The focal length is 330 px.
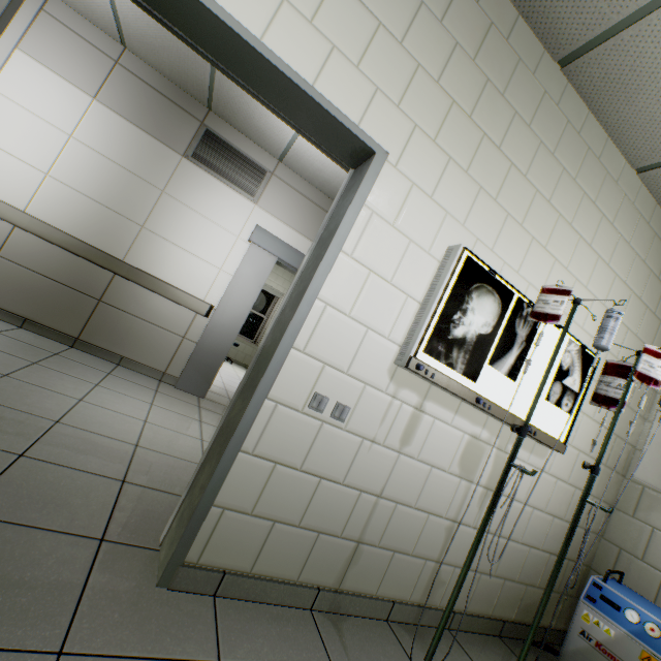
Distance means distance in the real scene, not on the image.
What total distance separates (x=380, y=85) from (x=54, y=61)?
4.12m

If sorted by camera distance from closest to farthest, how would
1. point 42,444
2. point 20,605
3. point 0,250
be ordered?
point 20,605
point 42,444
point 0,250

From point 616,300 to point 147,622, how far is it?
3.25 metres

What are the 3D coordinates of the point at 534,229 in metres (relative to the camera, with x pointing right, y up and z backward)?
(1.24, 0.61, -2.01)

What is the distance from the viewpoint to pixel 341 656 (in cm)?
144

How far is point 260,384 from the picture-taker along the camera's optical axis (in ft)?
4.70

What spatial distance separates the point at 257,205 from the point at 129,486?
366 centimetres

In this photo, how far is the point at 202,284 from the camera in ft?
14.0

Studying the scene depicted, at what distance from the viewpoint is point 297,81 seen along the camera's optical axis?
4.52 ft

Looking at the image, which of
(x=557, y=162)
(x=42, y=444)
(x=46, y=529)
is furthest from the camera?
(x=557, y=162)

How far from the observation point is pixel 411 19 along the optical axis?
157 centimetres

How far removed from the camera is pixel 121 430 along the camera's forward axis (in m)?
2.46

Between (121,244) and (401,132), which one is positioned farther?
(121,244)

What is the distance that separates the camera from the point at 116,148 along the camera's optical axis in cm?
379

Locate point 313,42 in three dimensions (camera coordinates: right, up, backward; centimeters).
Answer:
(-7, 122, -140)

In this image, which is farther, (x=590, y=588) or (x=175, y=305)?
(x=175, y=305)

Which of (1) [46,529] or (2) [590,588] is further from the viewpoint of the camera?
(2) [590,588]

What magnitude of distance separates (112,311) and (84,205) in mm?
1218

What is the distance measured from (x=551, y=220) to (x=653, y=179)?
1.01m

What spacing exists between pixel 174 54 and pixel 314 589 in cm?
478

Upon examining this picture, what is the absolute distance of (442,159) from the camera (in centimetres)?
171

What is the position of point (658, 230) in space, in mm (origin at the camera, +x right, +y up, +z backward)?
(2513, 764, -2533)

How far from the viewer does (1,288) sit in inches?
138
